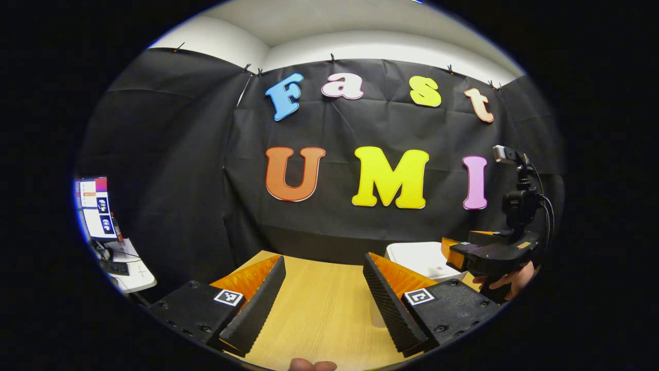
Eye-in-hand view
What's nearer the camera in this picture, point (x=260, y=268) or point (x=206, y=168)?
point (x=260, y=268)
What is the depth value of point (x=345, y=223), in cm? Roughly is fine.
76
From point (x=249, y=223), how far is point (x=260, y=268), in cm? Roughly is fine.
82
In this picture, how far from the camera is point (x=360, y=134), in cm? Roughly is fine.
77
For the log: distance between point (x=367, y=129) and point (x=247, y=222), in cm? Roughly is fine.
85
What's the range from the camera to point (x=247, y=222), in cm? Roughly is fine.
81
